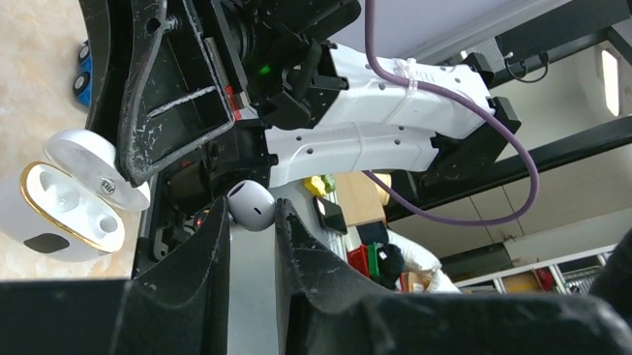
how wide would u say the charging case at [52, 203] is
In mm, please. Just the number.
47
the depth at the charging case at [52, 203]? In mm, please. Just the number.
160
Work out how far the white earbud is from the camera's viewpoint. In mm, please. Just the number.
145
